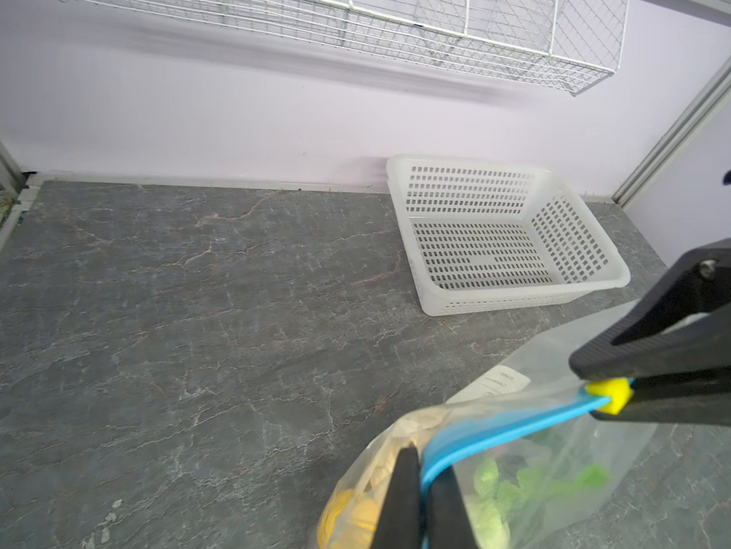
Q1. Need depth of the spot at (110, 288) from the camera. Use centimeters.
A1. 45.8

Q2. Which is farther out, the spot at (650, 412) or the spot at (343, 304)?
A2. spot at (343, 304)

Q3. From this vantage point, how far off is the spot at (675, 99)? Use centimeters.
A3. 61.1

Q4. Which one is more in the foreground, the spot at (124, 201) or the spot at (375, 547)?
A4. spot at (375, 547)

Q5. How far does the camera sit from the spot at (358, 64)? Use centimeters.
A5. 51.1

